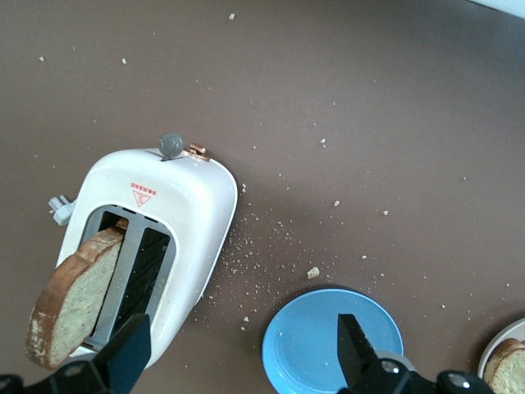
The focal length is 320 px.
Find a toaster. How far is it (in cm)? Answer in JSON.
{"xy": [175, 194], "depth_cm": 28.4}
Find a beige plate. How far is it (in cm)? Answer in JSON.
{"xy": [505, 332], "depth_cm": 43.5}
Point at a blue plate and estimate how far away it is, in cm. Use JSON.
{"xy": [299, 345], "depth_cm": 46.9}
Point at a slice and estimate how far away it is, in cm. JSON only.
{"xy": [66, 309], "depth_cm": 24.3}
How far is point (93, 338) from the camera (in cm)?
31.5
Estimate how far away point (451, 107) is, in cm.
41.0
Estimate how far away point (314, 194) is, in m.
0.438
